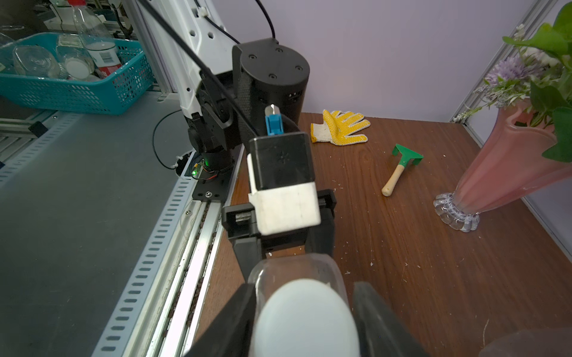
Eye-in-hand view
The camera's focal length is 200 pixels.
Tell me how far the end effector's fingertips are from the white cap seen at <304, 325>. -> 0.024 meters
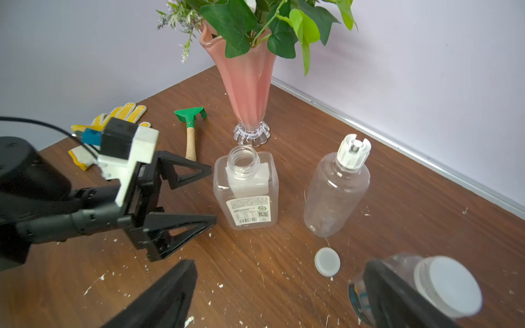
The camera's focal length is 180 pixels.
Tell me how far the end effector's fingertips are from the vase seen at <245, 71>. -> 0.290 meters
